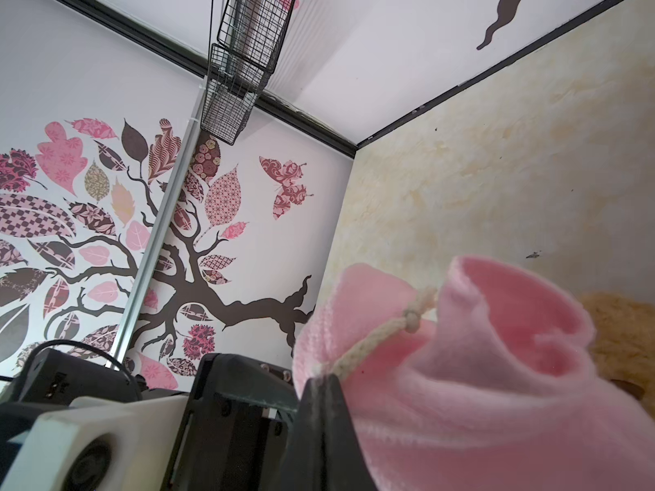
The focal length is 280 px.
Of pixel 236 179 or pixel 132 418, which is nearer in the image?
pixel 132 418

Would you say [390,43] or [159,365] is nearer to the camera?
[390,43]

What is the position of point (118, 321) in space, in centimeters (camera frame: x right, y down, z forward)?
(-49.4, 16.6, 64.5)

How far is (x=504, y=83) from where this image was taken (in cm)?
43.1

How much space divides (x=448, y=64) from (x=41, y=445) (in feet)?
2.164

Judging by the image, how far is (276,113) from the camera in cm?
78.4

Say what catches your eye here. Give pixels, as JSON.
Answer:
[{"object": "knotted cord", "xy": [378, 340]}]

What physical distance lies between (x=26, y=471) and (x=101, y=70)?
2.697ft

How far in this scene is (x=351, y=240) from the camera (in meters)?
0.716

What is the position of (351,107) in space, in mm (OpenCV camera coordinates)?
(62, -348, 724)

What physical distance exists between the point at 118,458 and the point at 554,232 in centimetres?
40.9

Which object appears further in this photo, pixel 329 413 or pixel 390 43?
pixel 390 43

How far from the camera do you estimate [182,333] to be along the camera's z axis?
0.707 m

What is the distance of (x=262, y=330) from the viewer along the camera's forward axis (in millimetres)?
796

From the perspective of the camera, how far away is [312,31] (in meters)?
0.540

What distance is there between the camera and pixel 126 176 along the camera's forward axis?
64.5cm

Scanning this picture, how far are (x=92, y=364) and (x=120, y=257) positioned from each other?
0.571 m

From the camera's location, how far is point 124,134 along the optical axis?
64.2cm
